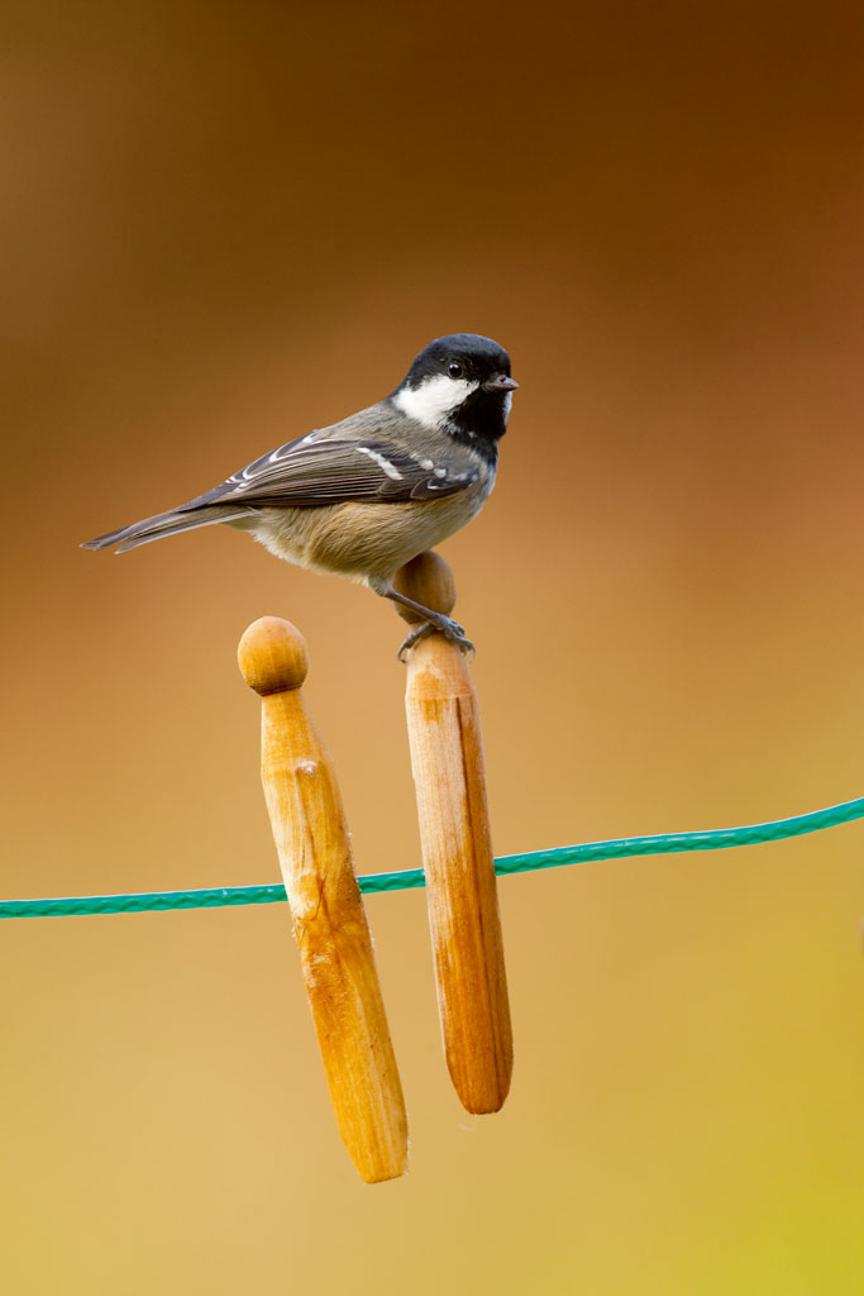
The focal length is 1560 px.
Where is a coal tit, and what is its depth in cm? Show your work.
Pixel: (371, 477)
Edge pixels: (87, 547), (506, 411)
Size in the image = √((506 − 87)² + (547 − 411)²) = 441 px
Actual size ≈ 9.3 cm
Depth = focal length × actual size / size in the image = 1560 × 9.3 / 441 = 32.9 cm
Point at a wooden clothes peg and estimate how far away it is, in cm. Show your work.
Pixel: (324, 905)
Edge pixels: (262, 616), (386, 1177)
Size in the image = √((386 − 262)² + (1177 − 616)²) = 575 px
Actual size ≈ 10.3 cm
Depth = focal length × actual size / size in the image = 1560 × 10.3 / 575 = 27.9 cm
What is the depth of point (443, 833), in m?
0.285
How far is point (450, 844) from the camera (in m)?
0.285
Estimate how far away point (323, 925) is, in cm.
28.0
